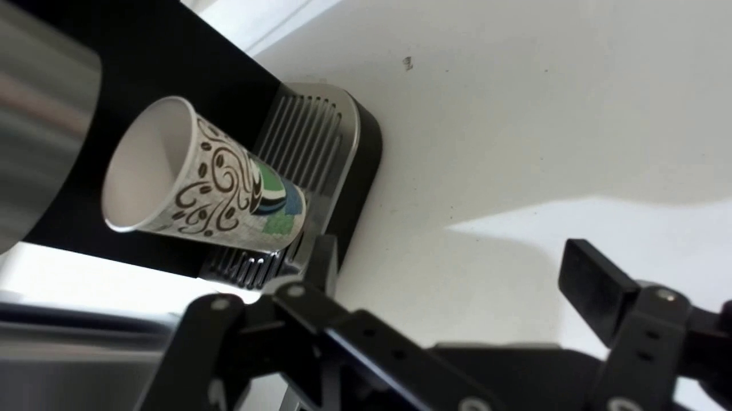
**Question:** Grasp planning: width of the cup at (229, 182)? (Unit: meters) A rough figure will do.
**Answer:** 0.07 meters

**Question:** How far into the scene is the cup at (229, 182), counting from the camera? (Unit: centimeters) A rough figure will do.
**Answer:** 25 centimeters

